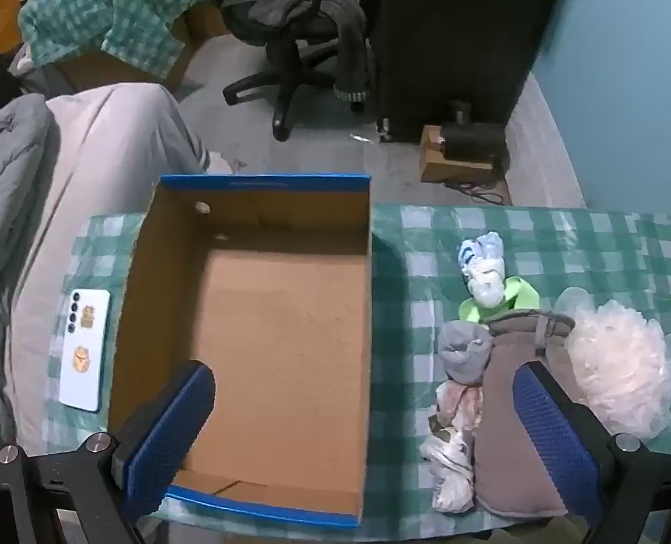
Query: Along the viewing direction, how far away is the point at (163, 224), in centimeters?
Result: It's roughly 36.0 cm from the lens.
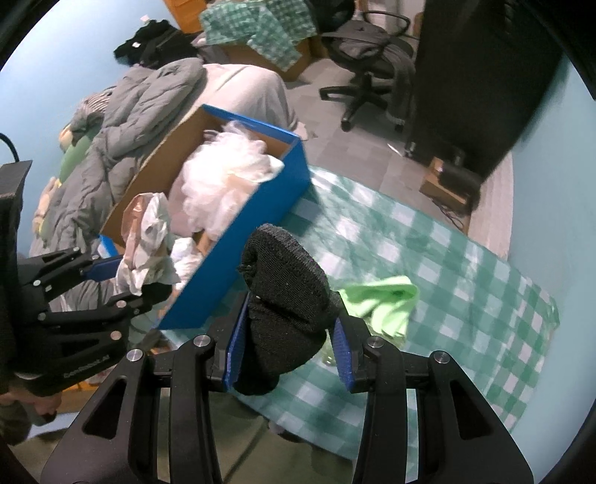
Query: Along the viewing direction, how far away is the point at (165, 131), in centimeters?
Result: It's roughly 88.3 cm from the lens.
